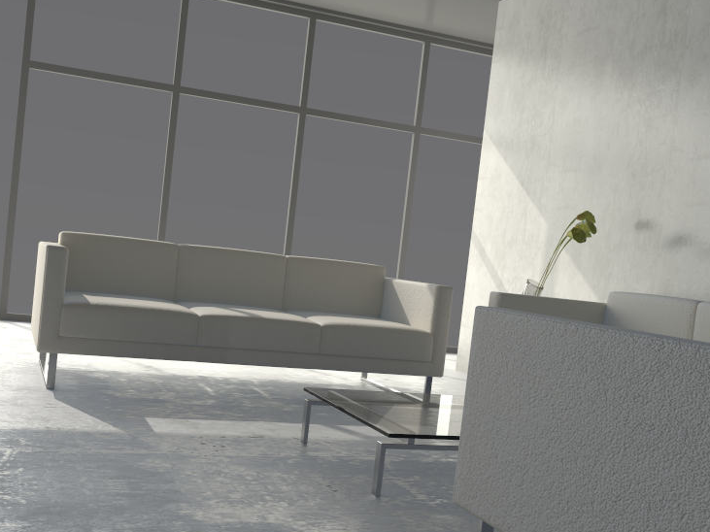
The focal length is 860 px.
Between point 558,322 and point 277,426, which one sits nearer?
point 558,322

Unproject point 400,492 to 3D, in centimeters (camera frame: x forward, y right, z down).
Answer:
(252, 13, 67)

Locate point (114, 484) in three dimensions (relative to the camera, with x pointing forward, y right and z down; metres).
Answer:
(2.24, -0.64, 0.58)

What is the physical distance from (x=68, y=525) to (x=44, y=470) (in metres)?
0.46

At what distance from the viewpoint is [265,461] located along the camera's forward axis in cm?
269

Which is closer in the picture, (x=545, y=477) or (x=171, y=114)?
(x=545, y=477)

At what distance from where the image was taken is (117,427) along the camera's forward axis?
2.92 m

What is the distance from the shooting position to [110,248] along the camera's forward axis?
409 cm

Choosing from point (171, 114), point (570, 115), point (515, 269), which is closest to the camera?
point (570, 115)

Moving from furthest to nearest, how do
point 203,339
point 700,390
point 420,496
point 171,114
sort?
1. point 171,114
2. point 203,339
3. point 420,496
4. point 700,390

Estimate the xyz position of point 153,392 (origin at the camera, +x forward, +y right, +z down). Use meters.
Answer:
(3.68, -0.87, 0.55)

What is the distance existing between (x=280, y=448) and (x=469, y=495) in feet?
3.94

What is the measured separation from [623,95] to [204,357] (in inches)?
103

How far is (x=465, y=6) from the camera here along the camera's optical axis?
609cm

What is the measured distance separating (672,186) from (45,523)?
338 cm

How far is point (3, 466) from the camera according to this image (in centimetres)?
228

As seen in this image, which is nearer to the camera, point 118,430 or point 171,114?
point 118,430

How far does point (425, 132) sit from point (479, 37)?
83 centimetres

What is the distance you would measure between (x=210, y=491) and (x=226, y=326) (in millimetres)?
1483

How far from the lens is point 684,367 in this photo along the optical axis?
1.32 meters

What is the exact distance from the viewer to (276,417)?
3.44 meters

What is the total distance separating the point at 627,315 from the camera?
4065 mm

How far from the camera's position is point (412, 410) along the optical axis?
286 cm
